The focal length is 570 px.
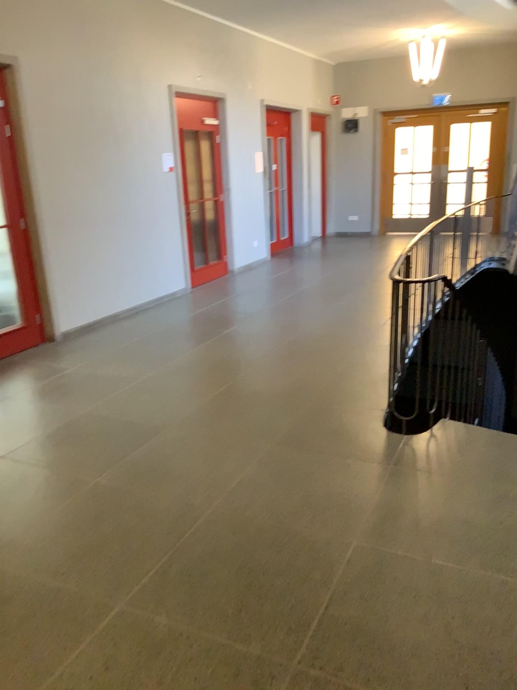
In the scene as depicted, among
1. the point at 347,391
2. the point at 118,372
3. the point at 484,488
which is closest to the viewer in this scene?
the point at 484,488

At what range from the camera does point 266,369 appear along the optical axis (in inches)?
176

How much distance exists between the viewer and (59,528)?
8.44ft

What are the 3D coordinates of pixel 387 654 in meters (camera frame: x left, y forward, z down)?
(-0.42, 1.84, 1.02)

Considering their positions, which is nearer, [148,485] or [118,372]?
[148,485]

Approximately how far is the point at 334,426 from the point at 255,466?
25.8 inches

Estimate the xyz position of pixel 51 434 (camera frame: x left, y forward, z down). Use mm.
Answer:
(1260, 3502, 589)

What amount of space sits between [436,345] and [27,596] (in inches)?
97.0

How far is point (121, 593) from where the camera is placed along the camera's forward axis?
2.16 metres

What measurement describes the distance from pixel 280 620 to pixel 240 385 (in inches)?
89.2

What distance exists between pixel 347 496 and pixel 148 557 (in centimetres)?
97

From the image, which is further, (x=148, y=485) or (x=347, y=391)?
(x=347, y=391)

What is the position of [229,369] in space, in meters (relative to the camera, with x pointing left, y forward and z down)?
(0.22, 4.52, 0.25)

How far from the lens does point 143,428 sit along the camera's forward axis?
11.6 feet

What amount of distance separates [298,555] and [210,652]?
57 cm

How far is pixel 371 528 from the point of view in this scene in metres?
2.48

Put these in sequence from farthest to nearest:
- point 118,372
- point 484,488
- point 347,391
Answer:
point 118,372
point 347,391
point 484,488

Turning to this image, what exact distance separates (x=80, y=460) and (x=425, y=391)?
1985 mm

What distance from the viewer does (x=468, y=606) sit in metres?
2.02

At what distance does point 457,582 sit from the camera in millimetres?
2135

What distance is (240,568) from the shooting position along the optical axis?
2.27 metres

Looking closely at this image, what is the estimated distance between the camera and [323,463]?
119 inches

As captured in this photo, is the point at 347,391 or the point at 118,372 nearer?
the point at 347,391
